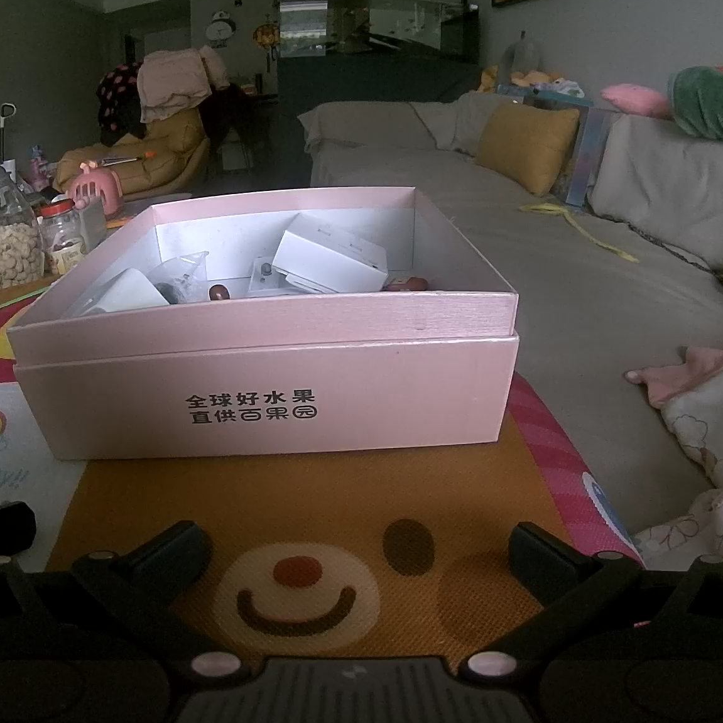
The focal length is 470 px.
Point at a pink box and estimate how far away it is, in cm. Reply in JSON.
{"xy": [367, 370], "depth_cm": 16.5}
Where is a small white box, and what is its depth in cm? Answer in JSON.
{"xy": [318, 257], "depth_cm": 26.1}
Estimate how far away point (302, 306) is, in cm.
15.1
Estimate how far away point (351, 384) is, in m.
0.168
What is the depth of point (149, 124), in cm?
194.0
